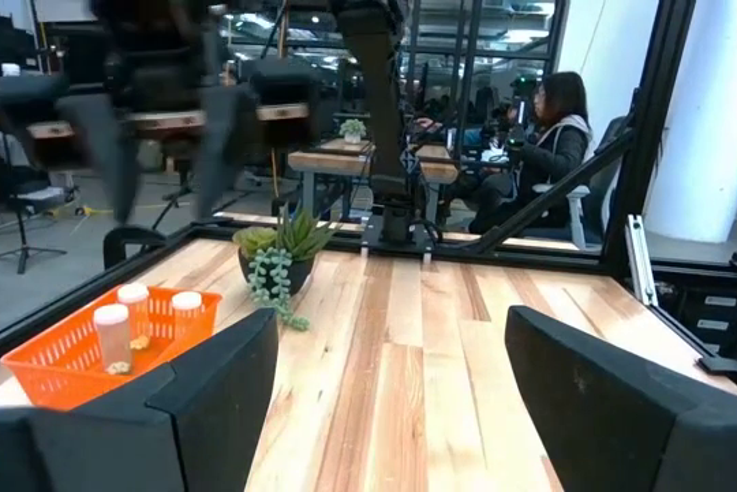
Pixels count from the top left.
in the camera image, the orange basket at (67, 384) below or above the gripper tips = below
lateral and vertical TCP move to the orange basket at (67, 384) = 22.5cm to the left and 14.9cm down
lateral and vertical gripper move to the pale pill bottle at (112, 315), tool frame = 22.4cm to the left and 12.8cm down
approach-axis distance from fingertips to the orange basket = 17.4cm
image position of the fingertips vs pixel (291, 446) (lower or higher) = higher
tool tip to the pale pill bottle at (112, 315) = 35.5cm
